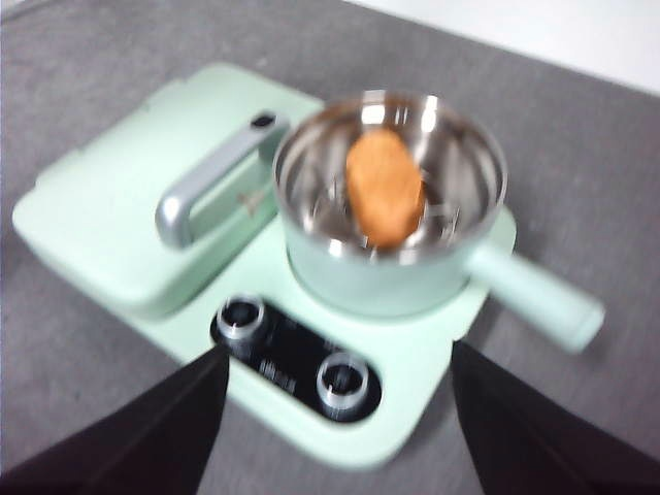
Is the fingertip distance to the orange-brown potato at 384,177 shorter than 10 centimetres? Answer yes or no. no
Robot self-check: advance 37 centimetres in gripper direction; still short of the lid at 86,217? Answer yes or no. no
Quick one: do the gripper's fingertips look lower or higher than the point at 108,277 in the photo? lower
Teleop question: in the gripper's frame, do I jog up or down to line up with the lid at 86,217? down
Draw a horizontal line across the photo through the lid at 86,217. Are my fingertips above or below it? below
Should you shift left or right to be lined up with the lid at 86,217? left
